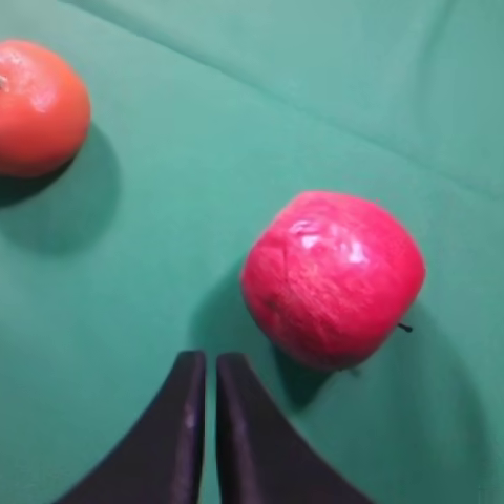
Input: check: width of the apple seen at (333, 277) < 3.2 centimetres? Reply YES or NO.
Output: NO.
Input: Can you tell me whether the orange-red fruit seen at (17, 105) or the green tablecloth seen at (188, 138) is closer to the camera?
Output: The orange-red fruit.
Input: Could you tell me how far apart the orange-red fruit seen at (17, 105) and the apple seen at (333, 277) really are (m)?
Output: 0.182 metres.
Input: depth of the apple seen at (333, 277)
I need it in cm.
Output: 20.6 centimetres.
